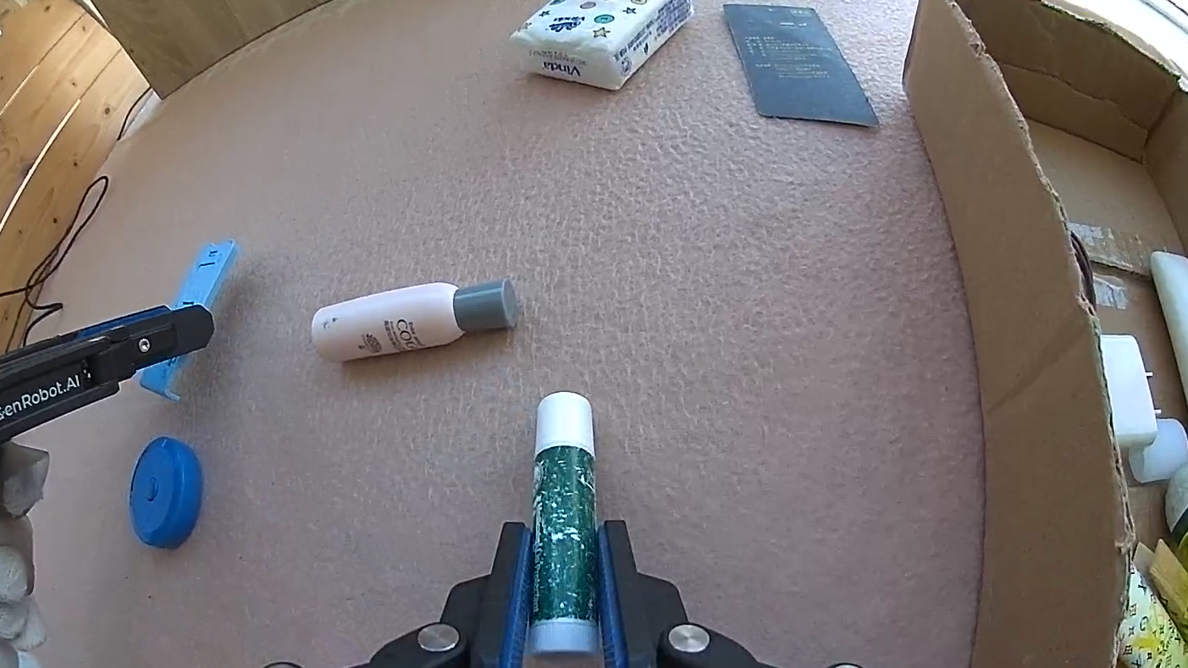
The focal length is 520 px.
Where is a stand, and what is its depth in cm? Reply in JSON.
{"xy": [201, 290], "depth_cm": 19.2}
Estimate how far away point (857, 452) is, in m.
0.129
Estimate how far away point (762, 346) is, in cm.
14.6
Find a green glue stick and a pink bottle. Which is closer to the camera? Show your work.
Green glue stick: at (562, 494), depth ≈ 12.1 cm
Pink bottle: at (408, 322), depth ≈ 16.0 cm
Comparison: 12.1 < 16.0
Closer: green glue stick
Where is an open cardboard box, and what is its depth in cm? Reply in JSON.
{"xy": [1009, 324], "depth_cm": 10.0}
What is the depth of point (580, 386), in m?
0.156
